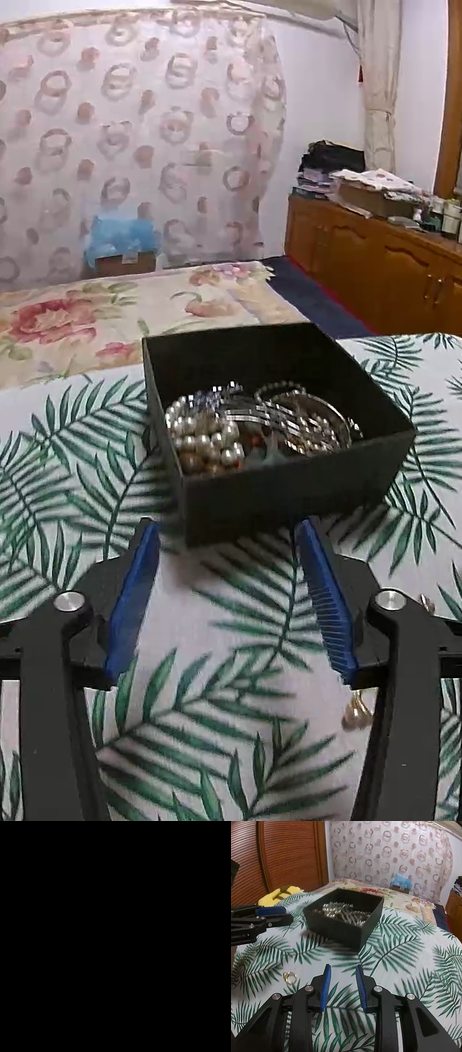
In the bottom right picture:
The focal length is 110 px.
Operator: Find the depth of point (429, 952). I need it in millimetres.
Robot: I'd estimate 180 mm.
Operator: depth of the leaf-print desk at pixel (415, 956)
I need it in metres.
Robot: About 0.177 m from the camera.
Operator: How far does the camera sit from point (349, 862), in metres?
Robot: I'd estimate 1.799 m.
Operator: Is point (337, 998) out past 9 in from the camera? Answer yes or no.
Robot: no
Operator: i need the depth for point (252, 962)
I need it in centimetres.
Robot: 17.5 cm, roughly.
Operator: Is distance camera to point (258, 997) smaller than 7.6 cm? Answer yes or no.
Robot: no
